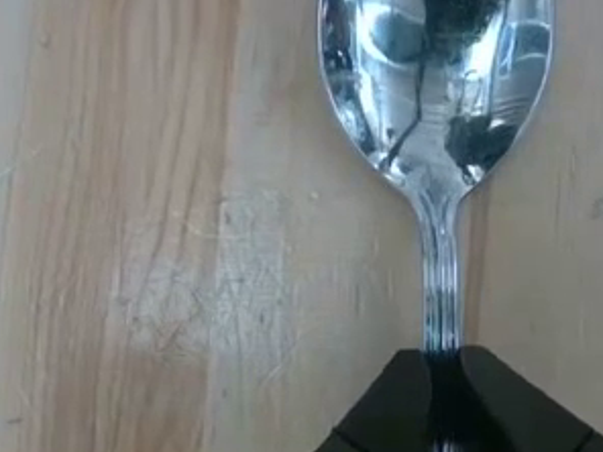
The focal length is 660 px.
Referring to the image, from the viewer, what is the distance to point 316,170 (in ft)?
0.386

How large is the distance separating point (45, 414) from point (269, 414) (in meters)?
0.039

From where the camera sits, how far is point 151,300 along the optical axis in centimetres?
11.9

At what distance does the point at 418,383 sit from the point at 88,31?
0.281ft

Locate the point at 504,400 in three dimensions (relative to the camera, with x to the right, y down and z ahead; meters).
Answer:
(0.026, 0.022, 0.080)

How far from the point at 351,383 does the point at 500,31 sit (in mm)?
64

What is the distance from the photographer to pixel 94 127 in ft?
0.404

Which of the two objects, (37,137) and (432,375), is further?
(37,137)

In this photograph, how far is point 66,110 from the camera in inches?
4.88

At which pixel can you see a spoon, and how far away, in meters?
(432, 35), 0.106 meters

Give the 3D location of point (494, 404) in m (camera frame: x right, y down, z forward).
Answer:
(0.024, 0.022, 0.079)

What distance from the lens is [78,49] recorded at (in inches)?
4.91

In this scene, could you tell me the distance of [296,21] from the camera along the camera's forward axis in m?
0.121

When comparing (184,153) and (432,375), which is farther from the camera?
(184,153)

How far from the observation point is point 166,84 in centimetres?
12.2

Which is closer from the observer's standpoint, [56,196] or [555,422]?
[555,422]

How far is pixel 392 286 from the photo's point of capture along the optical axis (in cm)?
11.4
